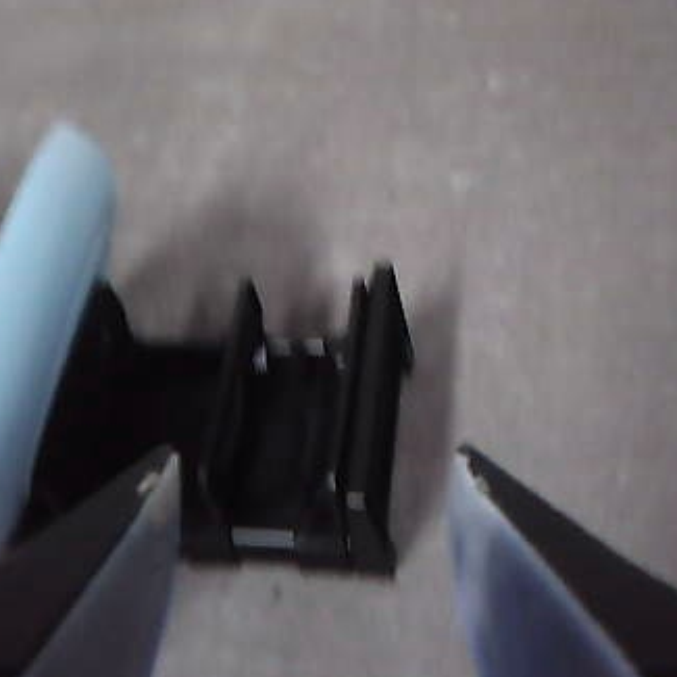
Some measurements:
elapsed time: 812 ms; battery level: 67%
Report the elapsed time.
812 ms
how far ahead of the gripper tips is the rack at (303, 415) along its axis
Give it in m.
0.290
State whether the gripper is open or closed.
The gripper is open.
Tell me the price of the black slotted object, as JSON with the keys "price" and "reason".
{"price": null, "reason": "The photo doesn't show what it cost."}
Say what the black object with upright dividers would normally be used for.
It looks like a rack or holder, normally used to keep items upright and separated.
